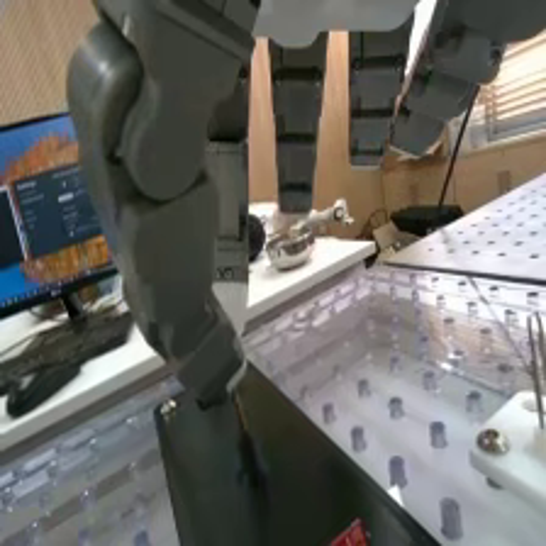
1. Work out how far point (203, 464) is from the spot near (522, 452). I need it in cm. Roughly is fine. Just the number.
13
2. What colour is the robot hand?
The robot hand is dark grey.
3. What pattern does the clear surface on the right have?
Rows of small round holes
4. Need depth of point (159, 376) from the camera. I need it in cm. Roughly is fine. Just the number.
57
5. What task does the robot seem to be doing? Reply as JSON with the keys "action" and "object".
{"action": "touching or gripping", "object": "flat black item"}
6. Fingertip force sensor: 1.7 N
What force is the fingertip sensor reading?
1.7 N
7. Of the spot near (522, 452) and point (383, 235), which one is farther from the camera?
point (383, 235)
